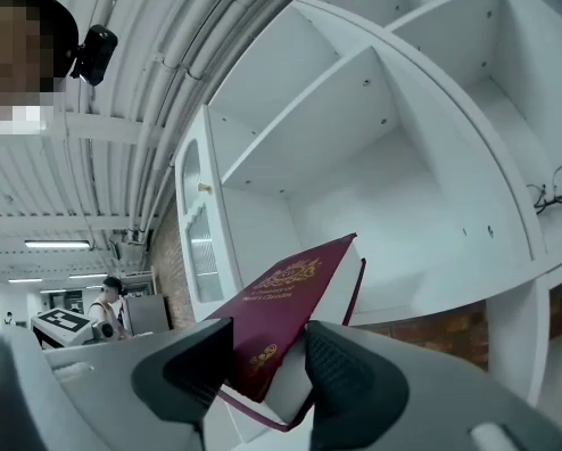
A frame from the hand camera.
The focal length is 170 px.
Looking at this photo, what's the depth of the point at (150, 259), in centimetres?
312.2 centimetres, roughly.
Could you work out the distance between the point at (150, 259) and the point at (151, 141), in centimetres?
About 291.9 centimetres.
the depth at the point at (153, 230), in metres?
Approximately 2.828 metres.
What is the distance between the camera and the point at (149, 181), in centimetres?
Maybe 148.8 centimetres.
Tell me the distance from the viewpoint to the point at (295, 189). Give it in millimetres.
Approximately 512 millimetres.
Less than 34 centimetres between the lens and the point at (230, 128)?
no
